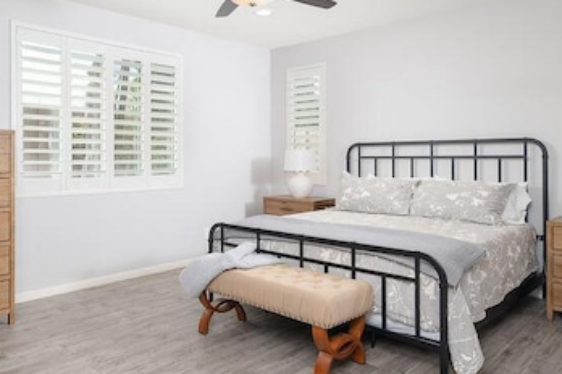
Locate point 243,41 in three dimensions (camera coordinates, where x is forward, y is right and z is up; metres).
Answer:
(5.68, -0.47, 1.73)

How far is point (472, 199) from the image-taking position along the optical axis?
3986 millimetres

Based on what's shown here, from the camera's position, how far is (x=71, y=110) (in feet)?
13.5

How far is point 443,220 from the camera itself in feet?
13.2

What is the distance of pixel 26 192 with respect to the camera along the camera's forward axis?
3.84 metres

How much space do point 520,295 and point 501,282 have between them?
0.64 meters

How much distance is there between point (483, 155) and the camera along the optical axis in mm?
4488

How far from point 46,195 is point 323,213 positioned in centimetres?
245

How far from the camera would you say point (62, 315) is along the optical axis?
352cm

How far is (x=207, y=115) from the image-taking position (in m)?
5.39

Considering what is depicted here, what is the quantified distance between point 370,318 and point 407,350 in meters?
0.33

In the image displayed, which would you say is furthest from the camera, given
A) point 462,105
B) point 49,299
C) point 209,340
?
point 462,105

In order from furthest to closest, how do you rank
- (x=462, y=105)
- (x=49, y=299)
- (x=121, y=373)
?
1. (x=462, y=105)
2. (x=49, y=299)
3. (x=121, y=373)

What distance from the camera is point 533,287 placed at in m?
4.12

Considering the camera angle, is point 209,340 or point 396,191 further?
point 396,191

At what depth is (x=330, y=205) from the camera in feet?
17.8

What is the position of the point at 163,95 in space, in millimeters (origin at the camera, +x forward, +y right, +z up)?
(4906, -1234, 950)

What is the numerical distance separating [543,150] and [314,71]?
8.40 ft

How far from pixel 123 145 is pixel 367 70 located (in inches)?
106

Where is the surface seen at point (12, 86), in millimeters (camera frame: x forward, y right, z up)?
(3742, -2211, 828)

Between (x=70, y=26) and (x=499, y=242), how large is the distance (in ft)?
12.7

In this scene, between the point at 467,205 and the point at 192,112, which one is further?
the point at 192,112

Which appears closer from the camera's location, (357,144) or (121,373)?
(121,373)
